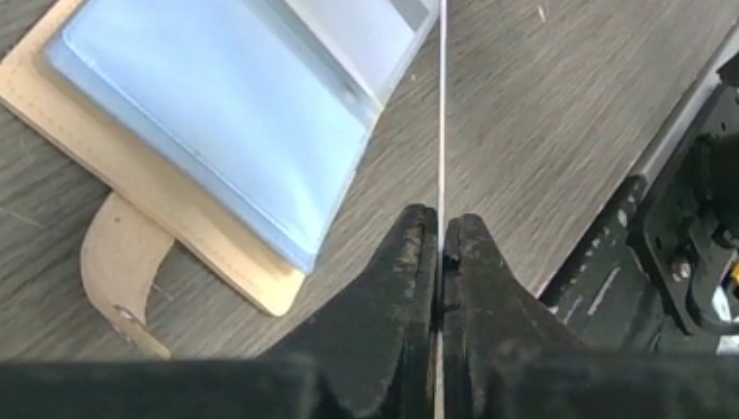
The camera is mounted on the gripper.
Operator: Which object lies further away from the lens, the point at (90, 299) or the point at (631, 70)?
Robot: the point at (631, 70)
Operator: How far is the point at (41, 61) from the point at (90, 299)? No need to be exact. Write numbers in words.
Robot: six centimetres
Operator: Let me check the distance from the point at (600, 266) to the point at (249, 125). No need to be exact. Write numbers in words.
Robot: twenty-one centimetres
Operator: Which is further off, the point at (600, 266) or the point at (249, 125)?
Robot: the point at (600, 266)
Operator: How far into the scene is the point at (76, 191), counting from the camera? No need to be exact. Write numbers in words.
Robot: twenty-two centimetres
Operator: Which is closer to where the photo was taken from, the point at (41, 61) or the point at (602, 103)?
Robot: the point at (41, 61)
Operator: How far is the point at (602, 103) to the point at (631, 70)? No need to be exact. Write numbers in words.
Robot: five centimetres
